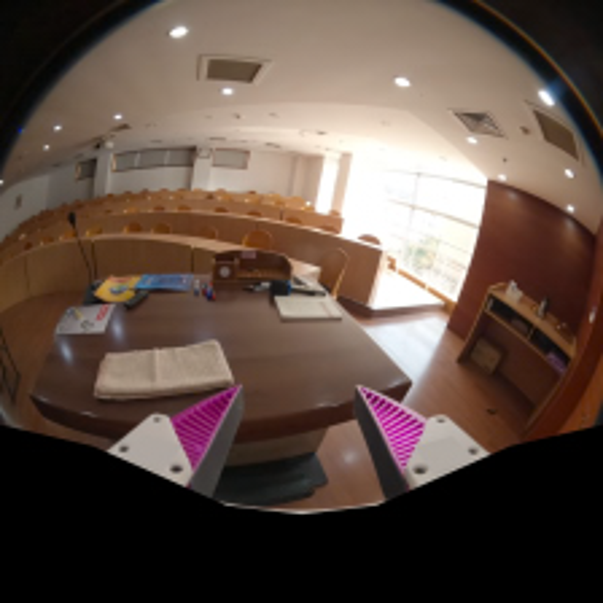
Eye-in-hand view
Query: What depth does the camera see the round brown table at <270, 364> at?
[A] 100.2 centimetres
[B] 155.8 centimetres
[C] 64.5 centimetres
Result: C
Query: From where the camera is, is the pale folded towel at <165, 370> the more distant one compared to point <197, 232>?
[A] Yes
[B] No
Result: B
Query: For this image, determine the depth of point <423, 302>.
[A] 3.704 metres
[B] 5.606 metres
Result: A
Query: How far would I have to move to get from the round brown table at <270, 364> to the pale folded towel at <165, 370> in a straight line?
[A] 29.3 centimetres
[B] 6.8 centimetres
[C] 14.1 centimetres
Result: A
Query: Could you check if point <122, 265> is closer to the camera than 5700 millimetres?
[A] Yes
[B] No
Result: A
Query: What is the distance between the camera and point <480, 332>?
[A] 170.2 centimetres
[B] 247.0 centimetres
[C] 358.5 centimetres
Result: B
